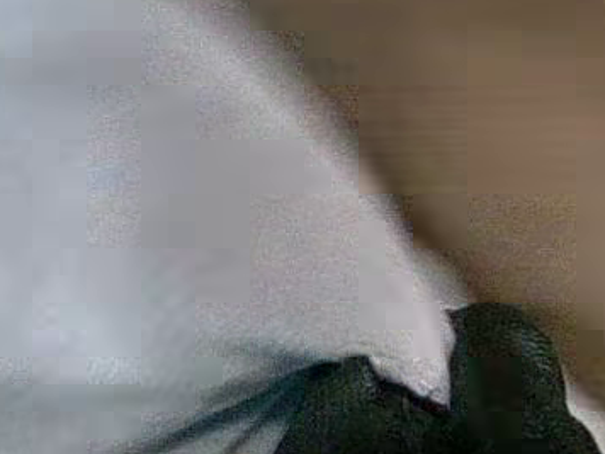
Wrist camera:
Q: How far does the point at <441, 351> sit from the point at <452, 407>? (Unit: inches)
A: Looks like 0.3 inches.
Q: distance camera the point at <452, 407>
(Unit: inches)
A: 2.7 inches from the camera.
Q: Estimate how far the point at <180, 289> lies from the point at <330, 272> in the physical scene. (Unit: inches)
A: Close to 0.7 inches.
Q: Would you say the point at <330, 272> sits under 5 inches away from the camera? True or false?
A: True.
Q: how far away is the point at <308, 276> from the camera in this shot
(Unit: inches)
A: The point at <308, 276> sits about 3.0 inches away.
